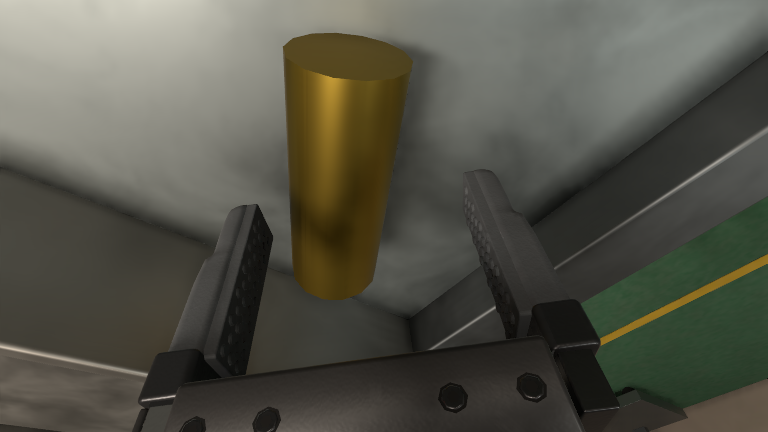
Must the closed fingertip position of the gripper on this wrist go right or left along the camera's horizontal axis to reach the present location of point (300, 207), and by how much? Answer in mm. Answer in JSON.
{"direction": "left", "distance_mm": 24}

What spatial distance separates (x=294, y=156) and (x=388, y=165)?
1.26 inches

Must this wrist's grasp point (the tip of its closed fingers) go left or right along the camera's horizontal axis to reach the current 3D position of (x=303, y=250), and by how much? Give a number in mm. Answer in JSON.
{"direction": "left", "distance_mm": 25}

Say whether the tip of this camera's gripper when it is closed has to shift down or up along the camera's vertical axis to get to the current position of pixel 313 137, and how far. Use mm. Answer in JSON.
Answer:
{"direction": "up", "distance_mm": 20}

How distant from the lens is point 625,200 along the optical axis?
0.540 ft

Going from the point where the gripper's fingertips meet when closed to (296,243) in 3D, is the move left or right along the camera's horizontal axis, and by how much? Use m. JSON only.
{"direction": "left", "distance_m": 0.029}

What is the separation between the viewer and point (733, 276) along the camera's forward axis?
1810 mm

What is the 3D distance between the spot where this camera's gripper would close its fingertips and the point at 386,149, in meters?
0.021

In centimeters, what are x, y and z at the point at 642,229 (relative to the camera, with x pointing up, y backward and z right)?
(-0.6, -16.4, 11.4)

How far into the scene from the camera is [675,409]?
9.198 ft

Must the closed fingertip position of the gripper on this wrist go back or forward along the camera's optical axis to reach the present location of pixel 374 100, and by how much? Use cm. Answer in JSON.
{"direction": "back", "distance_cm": 2.4}

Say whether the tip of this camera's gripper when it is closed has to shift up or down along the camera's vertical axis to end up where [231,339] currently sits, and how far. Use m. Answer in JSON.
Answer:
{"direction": "down", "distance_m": 0.034}

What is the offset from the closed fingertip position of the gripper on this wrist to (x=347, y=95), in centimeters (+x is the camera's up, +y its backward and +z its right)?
(3.0, 2.7, -0.3)

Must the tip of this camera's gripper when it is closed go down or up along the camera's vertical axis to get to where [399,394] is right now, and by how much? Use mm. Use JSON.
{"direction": "down", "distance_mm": 34}

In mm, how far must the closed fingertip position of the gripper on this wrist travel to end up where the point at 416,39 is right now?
62

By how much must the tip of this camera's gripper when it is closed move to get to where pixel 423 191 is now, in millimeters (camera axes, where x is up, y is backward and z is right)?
(8, -49, 26)

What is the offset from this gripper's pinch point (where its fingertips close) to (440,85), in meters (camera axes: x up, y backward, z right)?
(0.047, -0.014, 0.029)

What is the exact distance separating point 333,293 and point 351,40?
0.331ft

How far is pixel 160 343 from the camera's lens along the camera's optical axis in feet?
0.487

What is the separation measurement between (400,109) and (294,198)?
5.1 cm
